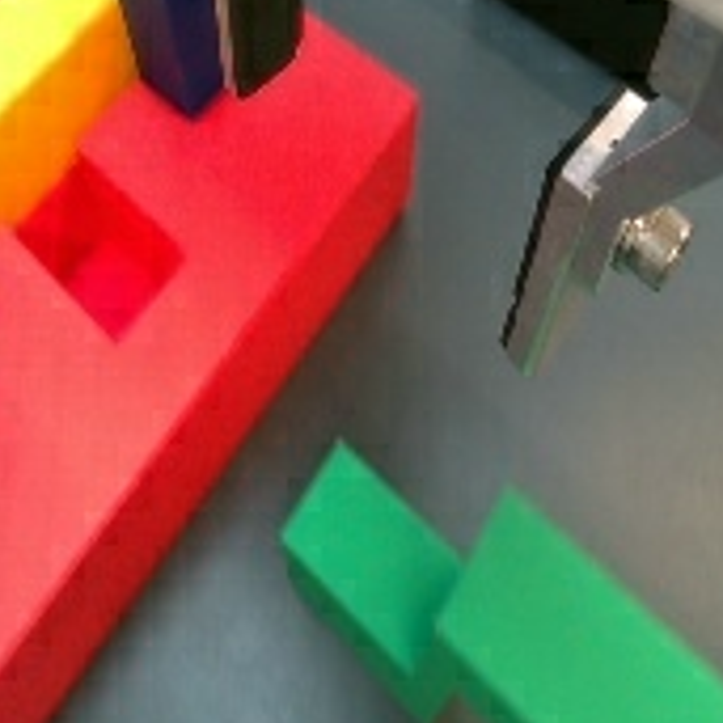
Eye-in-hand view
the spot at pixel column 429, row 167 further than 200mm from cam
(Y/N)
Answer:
Y
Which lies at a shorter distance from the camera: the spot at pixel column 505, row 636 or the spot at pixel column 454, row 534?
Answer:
The spot at pixel column 505, row 636, by the look of it.
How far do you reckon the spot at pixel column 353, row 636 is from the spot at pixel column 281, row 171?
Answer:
About 126mm.
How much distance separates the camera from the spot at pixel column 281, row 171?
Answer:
Depth: 244mm.
